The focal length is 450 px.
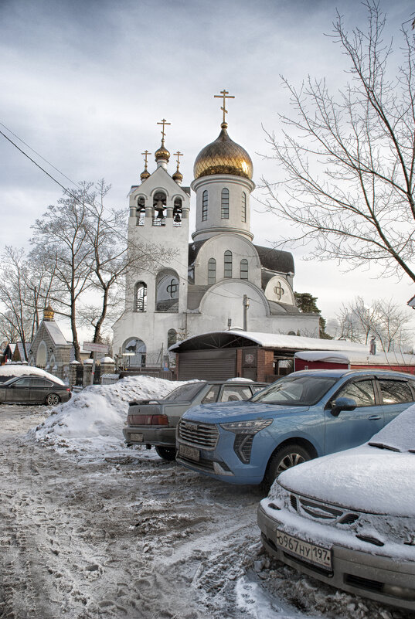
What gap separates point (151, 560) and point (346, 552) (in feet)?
5.74

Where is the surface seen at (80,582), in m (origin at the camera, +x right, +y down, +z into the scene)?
(-0.94, 2.03, 3.33)

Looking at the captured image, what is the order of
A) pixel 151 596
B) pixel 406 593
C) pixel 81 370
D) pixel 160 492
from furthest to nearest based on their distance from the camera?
pixel 81 370 > pixel 160 492 > pixel 151 596 > pixel 406 593

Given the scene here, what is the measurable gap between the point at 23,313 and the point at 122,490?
1760 inches

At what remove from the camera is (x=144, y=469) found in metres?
7.25

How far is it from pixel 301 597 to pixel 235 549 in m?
0.98

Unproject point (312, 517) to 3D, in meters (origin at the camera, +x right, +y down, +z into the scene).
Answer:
(0.73, 1.44, 3.09)

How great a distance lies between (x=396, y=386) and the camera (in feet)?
21.5

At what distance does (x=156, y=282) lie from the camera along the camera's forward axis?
130 ft

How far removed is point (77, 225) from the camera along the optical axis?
28.6 meters

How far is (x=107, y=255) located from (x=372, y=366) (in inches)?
688

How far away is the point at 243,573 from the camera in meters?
3.45

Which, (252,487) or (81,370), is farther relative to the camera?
(81,370)

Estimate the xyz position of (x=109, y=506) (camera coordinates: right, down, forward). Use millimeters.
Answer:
(-1144, 2296, 5215)

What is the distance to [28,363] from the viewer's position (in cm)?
4097

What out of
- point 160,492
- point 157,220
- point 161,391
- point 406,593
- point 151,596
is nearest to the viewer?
point 406,593

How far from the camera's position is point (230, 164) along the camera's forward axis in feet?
143

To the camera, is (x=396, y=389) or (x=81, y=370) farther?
(x=81, y=370)

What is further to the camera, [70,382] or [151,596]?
[70,382]

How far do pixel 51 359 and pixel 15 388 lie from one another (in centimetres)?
1708

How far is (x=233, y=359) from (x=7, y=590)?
18.2 metres

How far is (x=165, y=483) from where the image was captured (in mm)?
6375

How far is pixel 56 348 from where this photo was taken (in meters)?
34.7
